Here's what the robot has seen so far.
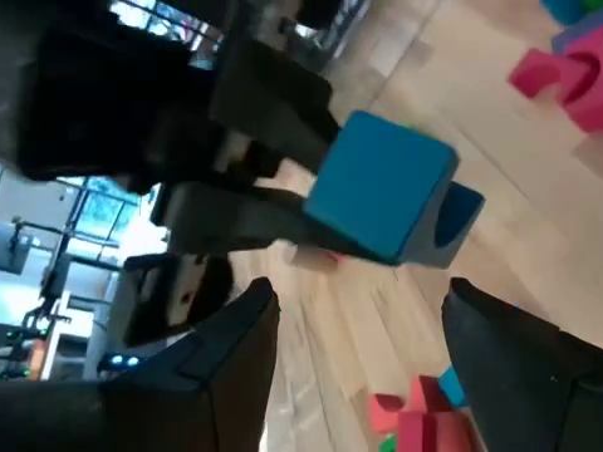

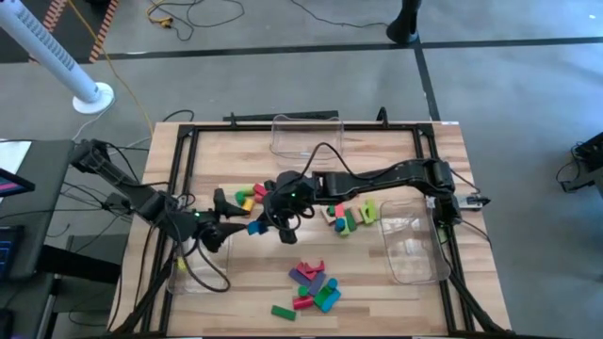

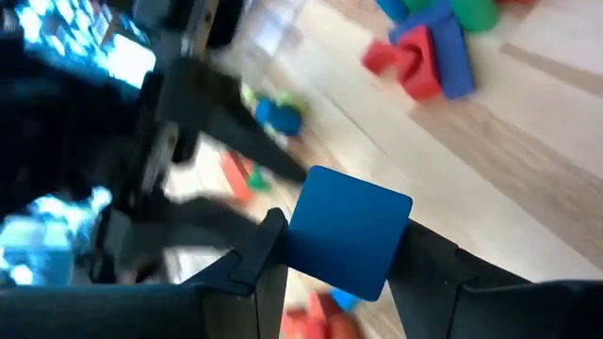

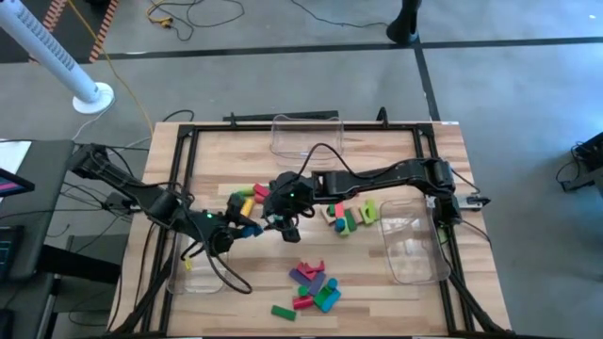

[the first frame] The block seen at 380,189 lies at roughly 9.8cm from the camera.
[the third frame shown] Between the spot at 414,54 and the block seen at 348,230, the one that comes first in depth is the block seen at 348,230.
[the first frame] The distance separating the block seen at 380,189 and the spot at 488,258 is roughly 26.0cm.
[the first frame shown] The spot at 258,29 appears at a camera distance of 15.4cm.
